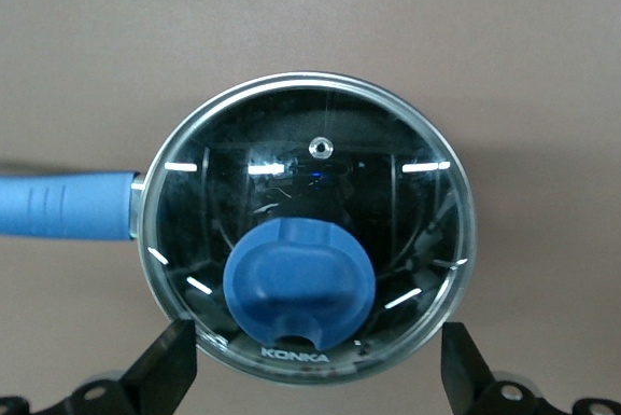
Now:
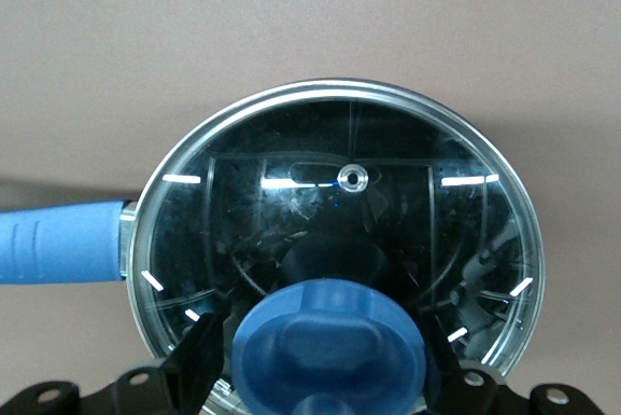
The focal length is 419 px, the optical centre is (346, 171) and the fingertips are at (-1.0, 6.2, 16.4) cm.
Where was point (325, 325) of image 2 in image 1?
[299, 253]
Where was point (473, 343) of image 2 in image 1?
[424, 299]
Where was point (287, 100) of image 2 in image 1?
[270, 88]
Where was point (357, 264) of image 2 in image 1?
[326, 215]
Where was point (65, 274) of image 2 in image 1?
[84, 230]
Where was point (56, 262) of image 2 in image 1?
[77, 220]
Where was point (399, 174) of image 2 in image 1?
[367, 160]
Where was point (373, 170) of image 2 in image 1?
[345, 154]
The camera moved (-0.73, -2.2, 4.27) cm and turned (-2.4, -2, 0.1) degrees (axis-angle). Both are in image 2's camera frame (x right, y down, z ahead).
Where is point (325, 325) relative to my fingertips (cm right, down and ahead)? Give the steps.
In image 1: (299, 253)
Lens distortion: small
Without the rotation = (299, 253) rotated by (2.4, 2, -0.1) degrees = (314, 235)
Shift in y = 235 - 325 = -90 px
Pixels from centre = 235 - 171 = 64 px
Depth = (focal length · move down - pixels from centre · move ahead) / shift = (419 · (-2.2) - 64 · 4.27) / (-90) = (-921.8 - 273.28) / (-90) = -1195.08 / (-90) = 13.3 cm
Right of the camera = (x - centre x) · depth / focal length = (325 - 346) · 13.3 / 419 = -0.7 cm
Down from the camera = (y - centre y) · depth / focal length = (325 - 171) · 13.3 / 419 = 4.9 cm
From the fingertips = (right, down, depth) - fingertips = (-0.7, 4.9, 13.3) - (-1.0, 6.2, 16.4) = (0.3, -1.3, -3.1) cm
Between the fingers? maybe
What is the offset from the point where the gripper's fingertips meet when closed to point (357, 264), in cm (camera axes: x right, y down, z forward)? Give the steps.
In image 1: (326, 215)
Lens distortion: small
Without the rotation = (326, 215) rotated by (2.4, 2, -0.1) degrees = (341, 197)
Shift in y = 197 - 264 = -67 px
Pixels from centre = 197 - 171 = 26 px
Depth = (focal length · move down - pixels from centre · move ahead) / shift = (419 · (-2.2) - 26 · 4.27) / (-67) = (-921.8 - 111.02) / (-67) = -1032.82 / (-67) = 15.4 cm
Right of the camera = (x - centre x) · depth / focal length = (357 - 346) · 15.4 / 419 = 0.4 cm
Down from the camera = (y - centre y) · depth / focal length = (264 - 171) · 15.4 / 419 = 3.4 cm
From the fingertips = (right, down, depth) - fingertips = (0.4, 3.4, 15.4) - (-1.0, 6.2, 16.4) = (1.4, -2.8, -1.0) cm
Between the fingers? no
